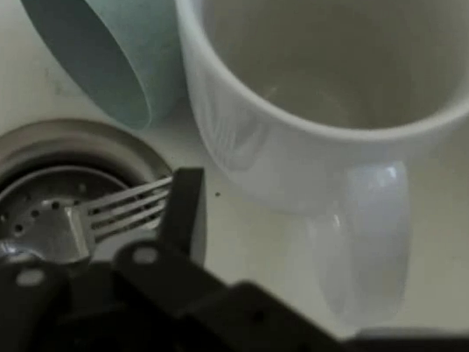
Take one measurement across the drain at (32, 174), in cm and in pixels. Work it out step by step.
True size ≈ 3.9 cm
Edge pixels: (14, 129), (46, 209)
Size in pixels = √((46 - 14)² + (209 - 129)²) = 86 px
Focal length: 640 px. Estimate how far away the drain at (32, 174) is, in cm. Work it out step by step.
Depth = focal length · true size / size in pixels = 640 · 3.9 / 86 = 29.0 cm
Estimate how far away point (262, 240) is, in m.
0.29
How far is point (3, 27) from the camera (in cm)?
30.6
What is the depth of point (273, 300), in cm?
9.5
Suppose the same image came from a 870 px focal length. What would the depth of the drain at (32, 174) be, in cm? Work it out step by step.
Depth = focal length · true size / size in pixels = 870 · 3.9 / 86 = 39.5 cm
